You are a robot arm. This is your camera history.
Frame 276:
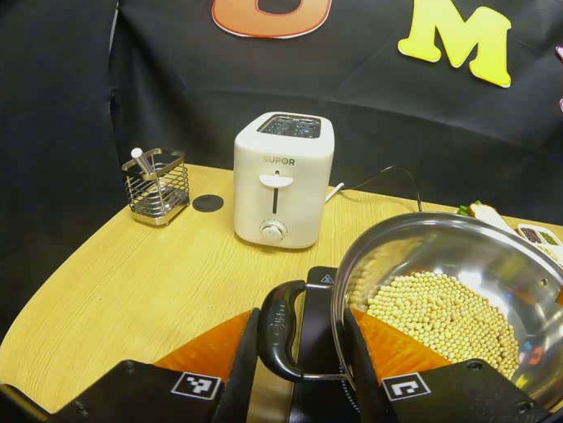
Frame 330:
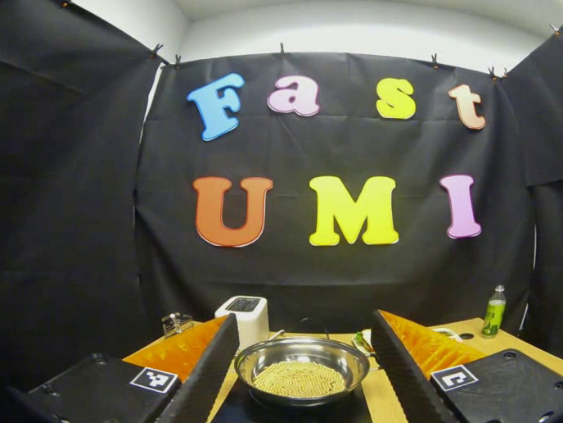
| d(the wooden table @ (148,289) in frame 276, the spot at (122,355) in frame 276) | 10 centimetres. |
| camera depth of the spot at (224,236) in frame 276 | 37 centimetres. |
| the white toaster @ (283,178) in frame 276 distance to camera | 29 centimetres. |
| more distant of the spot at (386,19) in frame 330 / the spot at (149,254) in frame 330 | The spot at (386,19) in frame 330. |
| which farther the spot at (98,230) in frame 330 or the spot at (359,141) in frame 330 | The spot at (359,141) in frame 330. |
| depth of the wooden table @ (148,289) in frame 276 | 26 centimetres. |
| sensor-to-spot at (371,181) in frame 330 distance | 100 centimetres. |
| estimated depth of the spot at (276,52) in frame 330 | 117 centimetres. |
